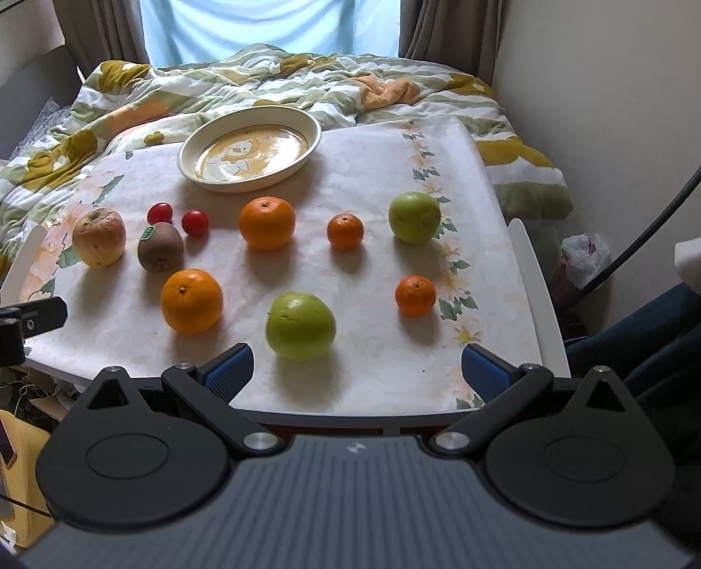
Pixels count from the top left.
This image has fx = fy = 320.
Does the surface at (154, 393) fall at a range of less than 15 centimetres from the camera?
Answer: Yes
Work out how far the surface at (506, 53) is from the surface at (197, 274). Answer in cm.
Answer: roughly 138.6 centimetres
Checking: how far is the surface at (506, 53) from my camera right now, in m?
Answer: That's 1.008 metres.
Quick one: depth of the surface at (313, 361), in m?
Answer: Roughly 0.257 metres.
